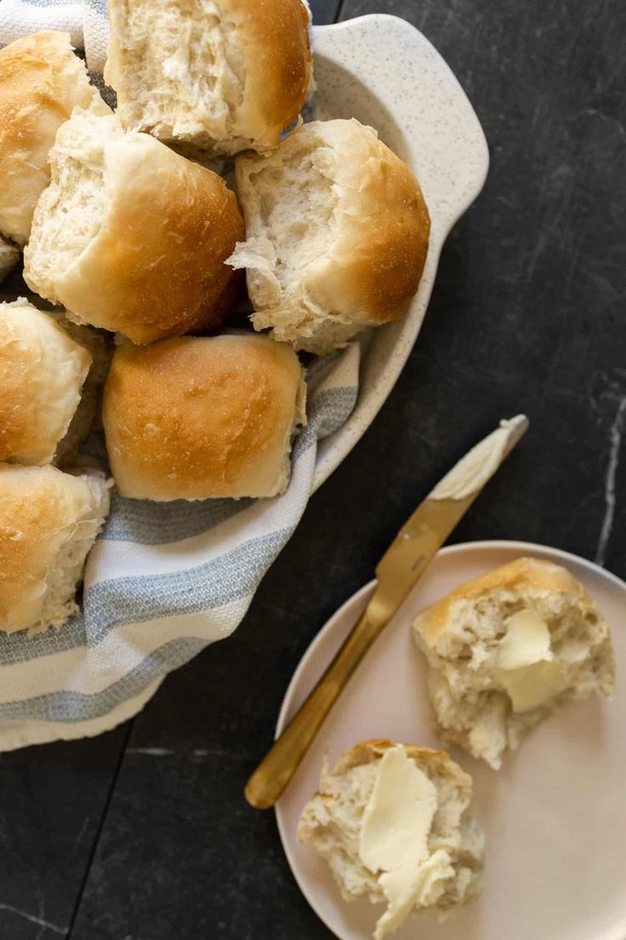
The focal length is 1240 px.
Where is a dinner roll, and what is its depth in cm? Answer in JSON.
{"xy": [132, 234], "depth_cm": 42.6}
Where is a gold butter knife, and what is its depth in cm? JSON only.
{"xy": [386, 601], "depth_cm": 52.2}
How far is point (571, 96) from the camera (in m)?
0.53
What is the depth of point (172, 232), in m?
0.43
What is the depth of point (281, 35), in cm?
41.8
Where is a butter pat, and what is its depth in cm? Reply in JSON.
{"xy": [528, 662], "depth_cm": 50.3}
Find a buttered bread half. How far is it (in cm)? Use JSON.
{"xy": [513, 654], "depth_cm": 50.8}
